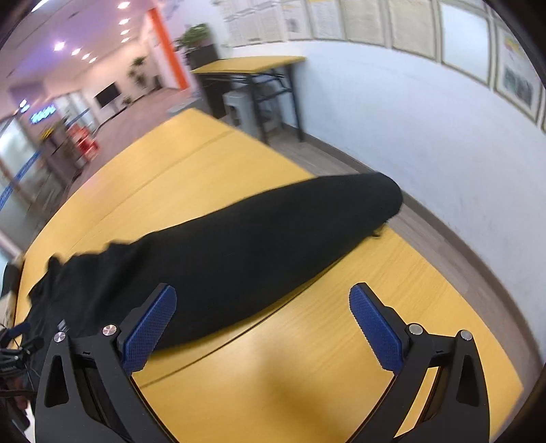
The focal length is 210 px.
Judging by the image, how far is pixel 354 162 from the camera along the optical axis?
130.6 centimetres

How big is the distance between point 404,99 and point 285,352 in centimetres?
113.3

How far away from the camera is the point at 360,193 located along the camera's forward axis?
283 mm

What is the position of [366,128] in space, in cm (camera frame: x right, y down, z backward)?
(61.5, -58.4, -106.1)

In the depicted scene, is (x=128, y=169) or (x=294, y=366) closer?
(x=294, y=366)

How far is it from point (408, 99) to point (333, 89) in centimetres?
50.6

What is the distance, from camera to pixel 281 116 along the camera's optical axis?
169.0cm

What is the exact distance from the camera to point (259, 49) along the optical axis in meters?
1.293

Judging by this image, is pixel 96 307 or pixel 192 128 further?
pixel 192 128

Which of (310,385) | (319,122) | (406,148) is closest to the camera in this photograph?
(310,385)

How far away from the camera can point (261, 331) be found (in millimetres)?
214

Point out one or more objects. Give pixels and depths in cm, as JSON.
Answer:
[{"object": "table", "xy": [324, 358], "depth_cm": 18.2}, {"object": "grey bin", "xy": [239, 109], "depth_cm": 152.9}]

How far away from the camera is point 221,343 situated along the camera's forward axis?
21.2cm

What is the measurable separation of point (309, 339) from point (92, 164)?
444.7 centimetres

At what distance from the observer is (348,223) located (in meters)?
0.263

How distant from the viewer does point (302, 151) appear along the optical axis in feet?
5.066

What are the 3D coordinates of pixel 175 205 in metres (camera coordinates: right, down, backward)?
(-0.165, -0.039, -0.375)

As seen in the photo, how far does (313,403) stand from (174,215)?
1.164 feet
